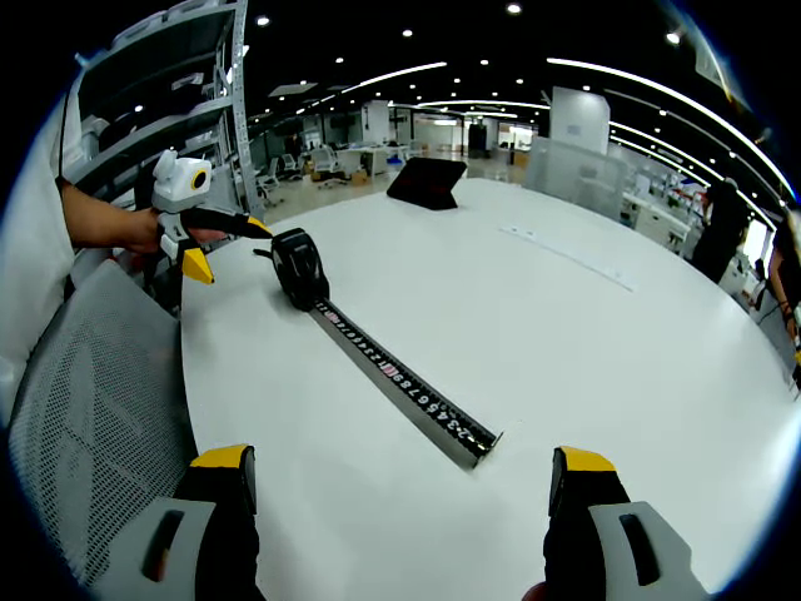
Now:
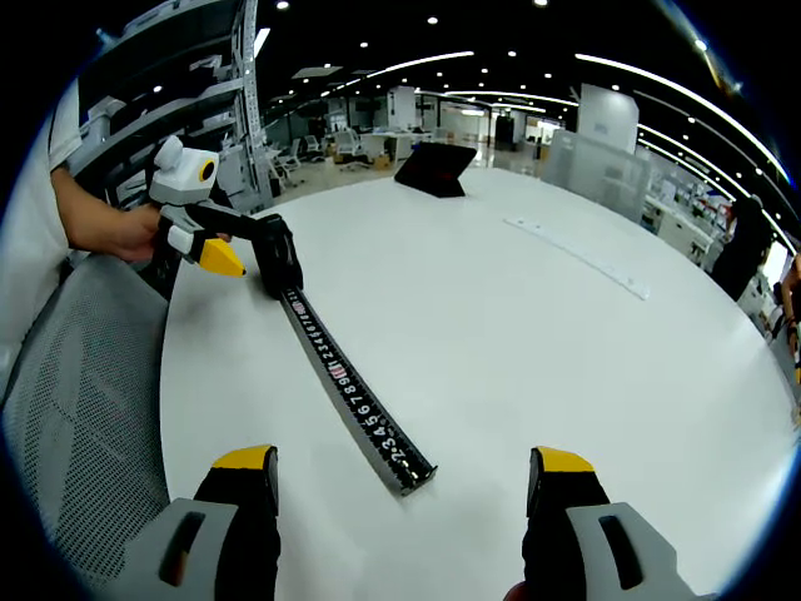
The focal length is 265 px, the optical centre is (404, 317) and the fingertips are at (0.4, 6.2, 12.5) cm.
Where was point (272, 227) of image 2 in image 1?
[297, 241]
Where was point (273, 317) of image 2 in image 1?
[304, 328]
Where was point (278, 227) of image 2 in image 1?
[304, 241]
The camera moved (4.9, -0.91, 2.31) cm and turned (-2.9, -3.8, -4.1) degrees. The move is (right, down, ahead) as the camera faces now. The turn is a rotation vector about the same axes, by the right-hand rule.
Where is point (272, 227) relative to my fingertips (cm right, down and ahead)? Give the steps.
In image 1: (297, 241)
Lens distortion: too large to triangulate
Depth ≈ 24.9 cm
Right of the camera ≈ -14.3 cm
Down from the camera ≈ -9.8 cm
From the fingertips = (right, down, depth) - fingertips = (-14.3, -9.8, 24.9) - (0.4, 6.2, 12.5) = (-14.7, -16.0, 12.4) cm
Between the fingers? no
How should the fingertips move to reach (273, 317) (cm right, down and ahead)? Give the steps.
In image 1: (304, 328)
Lens distortion: too large to triangulate
Depth ≈ 25.6 cm
Right of the camera ≈ -13.9 cm
Down from the camera ≈ -0.1 cm
From the fingertips = (right, down, depth) - fingertips = (-13.9, -0.1, 25.6) - (0.4, 6.2, 12.5) = (-14.3, -6.3, 13.1) cm
Between the fingers? no
